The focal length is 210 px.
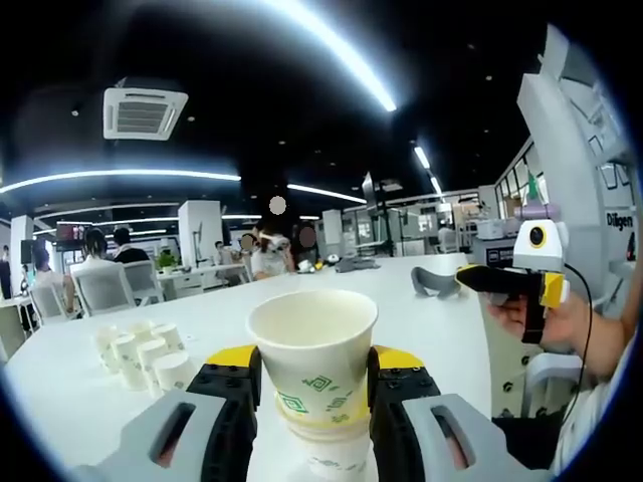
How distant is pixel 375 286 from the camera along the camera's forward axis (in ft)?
2.616

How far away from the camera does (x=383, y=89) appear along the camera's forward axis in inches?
68.60

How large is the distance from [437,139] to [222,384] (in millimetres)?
4253

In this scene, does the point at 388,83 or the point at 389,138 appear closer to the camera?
the point at 388,83

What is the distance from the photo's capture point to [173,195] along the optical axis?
4054mm

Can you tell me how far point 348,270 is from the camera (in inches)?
49.55

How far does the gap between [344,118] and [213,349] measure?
120.78 inches

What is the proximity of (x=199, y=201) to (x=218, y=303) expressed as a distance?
482.8 cm

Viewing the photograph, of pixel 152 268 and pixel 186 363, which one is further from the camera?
pixel 152 268

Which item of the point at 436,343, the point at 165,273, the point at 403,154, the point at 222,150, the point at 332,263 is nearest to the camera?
the point at 436,343

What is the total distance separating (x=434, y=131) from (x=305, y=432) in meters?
3.957

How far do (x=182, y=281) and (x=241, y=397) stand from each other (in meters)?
2.663

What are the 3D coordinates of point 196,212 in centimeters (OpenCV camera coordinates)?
(-296.5, -94.9, 449.4)

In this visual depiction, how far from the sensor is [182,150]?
247.3 centimetres

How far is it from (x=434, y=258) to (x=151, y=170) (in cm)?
411.4

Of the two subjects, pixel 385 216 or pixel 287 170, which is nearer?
pixel 385 216

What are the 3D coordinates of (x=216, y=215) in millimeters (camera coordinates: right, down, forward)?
(-2610, -922, 4944)

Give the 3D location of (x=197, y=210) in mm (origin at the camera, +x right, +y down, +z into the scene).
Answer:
(-2962, -1005, 4531)

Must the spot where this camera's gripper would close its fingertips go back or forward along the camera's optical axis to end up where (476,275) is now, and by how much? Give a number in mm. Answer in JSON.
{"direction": "forward", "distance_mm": 33}

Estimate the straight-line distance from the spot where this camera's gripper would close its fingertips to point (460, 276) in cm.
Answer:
13.8

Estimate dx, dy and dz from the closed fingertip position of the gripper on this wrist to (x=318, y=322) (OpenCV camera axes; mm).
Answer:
(3, -3, 13)

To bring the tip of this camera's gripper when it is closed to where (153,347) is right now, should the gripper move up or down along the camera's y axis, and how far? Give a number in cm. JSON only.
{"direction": "down", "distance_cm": 7.7}

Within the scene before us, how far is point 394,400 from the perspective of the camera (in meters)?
0.062

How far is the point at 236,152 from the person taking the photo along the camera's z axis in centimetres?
301.3

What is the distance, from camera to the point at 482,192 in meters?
5.069

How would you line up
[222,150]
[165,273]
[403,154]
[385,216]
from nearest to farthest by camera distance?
1. [385,216]
2. [165,273]
3. [222,150]
4. [403,154]

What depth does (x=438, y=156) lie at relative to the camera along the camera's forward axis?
12.152ft
